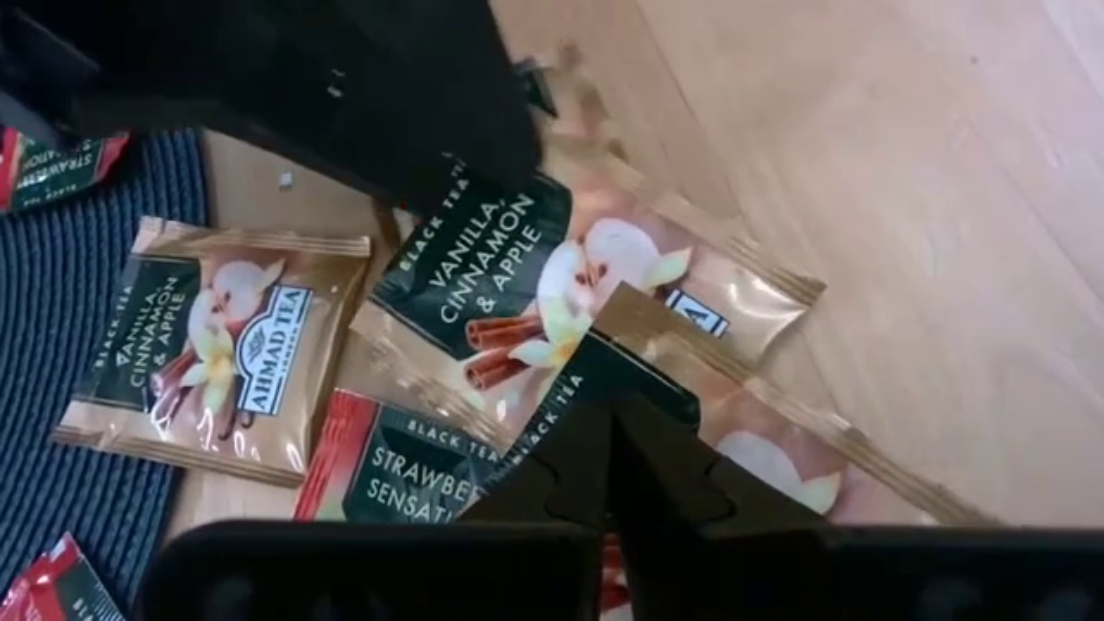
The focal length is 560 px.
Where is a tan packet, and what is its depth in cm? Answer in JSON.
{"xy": [200, 394], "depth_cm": 14.3}
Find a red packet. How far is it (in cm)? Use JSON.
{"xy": [56, 594], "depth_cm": 13.9}
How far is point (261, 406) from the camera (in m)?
0.137
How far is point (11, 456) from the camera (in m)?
0.163
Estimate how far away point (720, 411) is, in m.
0.104
